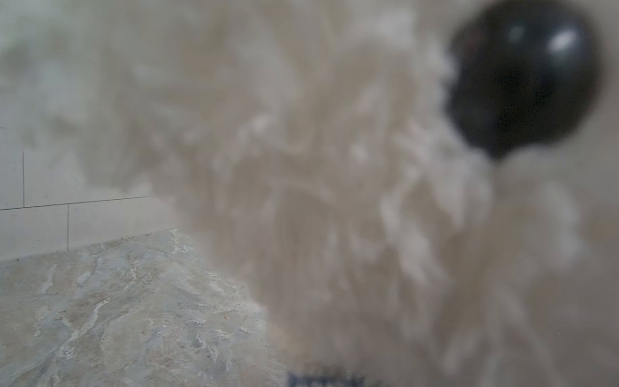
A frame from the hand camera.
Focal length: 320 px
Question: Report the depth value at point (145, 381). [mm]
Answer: around 423 mm

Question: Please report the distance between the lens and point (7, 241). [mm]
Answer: around 582 mm

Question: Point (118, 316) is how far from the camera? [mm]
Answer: around 514 mm

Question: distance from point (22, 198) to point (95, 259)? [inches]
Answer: around 5.4 in

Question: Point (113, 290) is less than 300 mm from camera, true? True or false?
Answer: false

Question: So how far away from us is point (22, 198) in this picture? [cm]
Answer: around 58.1 cm

